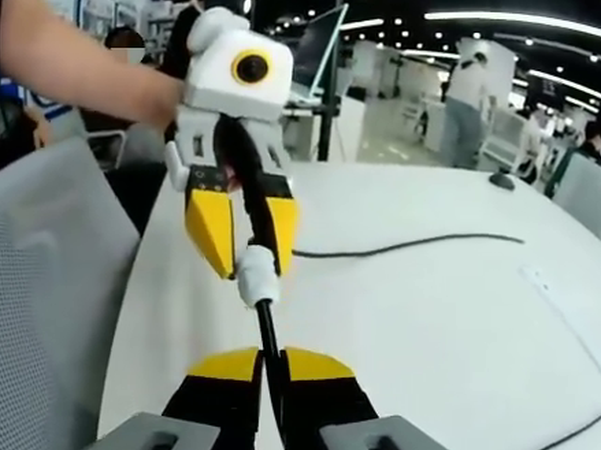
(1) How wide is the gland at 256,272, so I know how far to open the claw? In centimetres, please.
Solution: About 2.0 cm.
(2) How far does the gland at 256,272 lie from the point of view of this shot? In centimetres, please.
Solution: About 13.9 cm.
